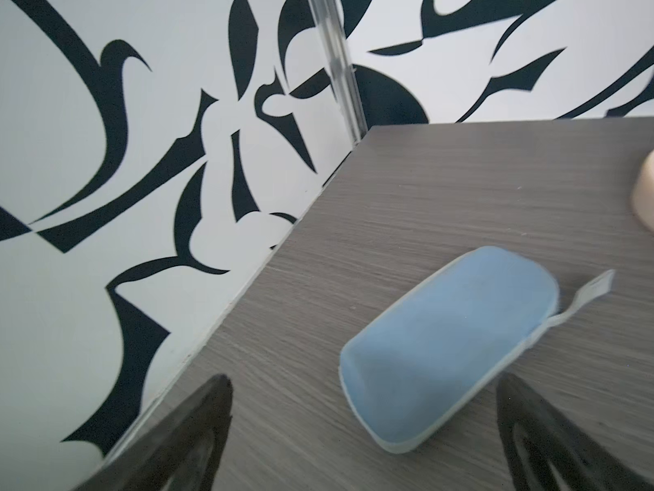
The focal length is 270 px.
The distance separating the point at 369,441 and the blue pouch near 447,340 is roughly 9 cm.
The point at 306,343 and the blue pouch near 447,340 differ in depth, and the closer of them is the blue pouch near 447,340.
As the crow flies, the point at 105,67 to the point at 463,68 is 48 cm.
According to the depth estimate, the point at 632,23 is 30 cm from the camera.
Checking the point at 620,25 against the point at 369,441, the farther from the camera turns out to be the point at 620,25.
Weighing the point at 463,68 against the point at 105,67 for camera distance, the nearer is the point at 105,67.
